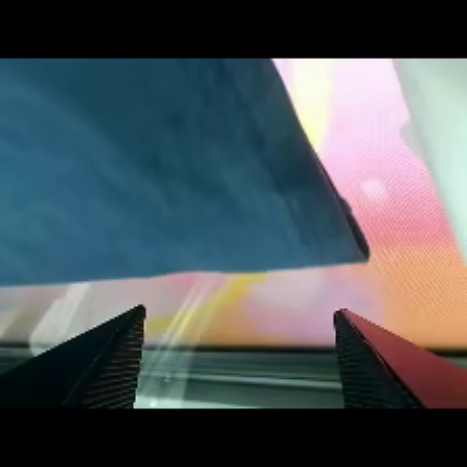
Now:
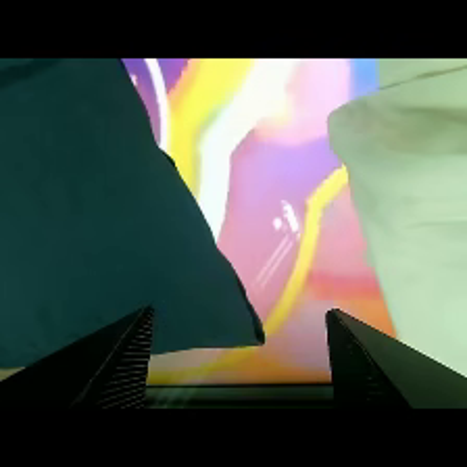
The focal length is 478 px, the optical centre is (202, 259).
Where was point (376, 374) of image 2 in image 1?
on the gripper
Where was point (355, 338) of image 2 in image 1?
on the gripper
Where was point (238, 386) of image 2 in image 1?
[237, 347]
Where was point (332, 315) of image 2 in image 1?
on the gripper
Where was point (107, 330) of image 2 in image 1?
on the gripper
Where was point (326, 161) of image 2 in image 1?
out of view
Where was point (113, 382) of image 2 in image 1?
on the gripper
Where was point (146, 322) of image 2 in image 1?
on the gripper
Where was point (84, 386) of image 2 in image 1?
on the gripper
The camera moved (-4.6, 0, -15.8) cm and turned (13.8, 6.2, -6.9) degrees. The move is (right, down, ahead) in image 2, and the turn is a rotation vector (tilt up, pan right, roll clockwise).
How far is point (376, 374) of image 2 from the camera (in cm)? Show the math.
In image 1: it moves with the camera, so can't triangulate
Depth: about 12.1 cm
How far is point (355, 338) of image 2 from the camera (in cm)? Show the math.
In image 1: it moves with the camera, so can't triangulate
Depth: about 13.5 cm
